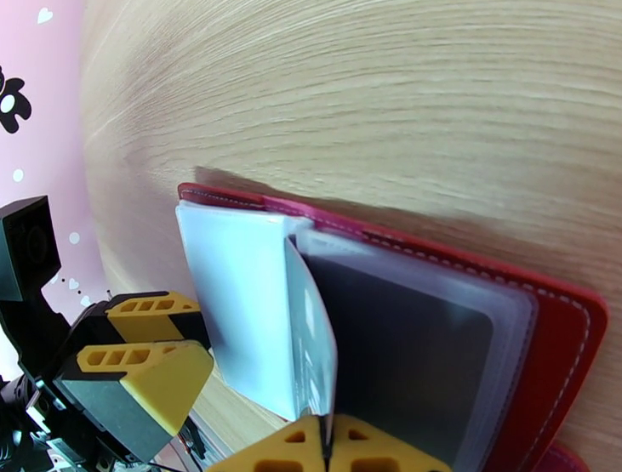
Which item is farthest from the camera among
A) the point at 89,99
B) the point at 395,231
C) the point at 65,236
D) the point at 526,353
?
the point at 65,236

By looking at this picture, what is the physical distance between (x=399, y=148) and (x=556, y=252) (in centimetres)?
4.0

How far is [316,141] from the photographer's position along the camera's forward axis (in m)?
0.094

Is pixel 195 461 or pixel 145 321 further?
pixel 195 461

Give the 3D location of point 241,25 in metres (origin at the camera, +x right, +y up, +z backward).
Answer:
(-0.024, 0.072, -0.105)

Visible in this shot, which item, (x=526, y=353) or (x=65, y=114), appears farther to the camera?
(x=65, y=114)

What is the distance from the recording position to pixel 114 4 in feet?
0.758

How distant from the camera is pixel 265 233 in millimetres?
110

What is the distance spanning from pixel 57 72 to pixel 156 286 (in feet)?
1.712

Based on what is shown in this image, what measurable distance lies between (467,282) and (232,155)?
94 mm

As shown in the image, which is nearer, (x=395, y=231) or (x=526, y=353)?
(x=526, y=353)

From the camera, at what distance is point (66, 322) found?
0.172 meters

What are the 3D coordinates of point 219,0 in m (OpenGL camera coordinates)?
(-0.036, 0.091, -0.111)

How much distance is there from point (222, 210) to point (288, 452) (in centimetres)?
8.0

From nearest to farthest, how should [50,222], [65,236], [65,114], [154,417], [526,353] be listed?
[526,353] → [154,417] → [50,222] → [65,114] → [65,236]

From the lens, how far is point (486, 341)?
0.066 m

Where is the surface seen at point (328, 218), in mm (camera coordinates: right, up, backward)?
(5, 5, -96)

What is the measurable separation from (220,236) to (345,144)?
0.060 meters

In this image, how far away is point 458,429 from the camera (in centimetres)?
7.5

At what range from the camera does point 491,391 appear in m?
0.066

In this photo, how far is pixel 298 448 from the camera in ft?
0.228

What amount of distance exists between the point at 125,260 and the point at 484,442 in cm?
37.4

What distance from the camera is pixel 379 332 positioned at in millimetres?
86
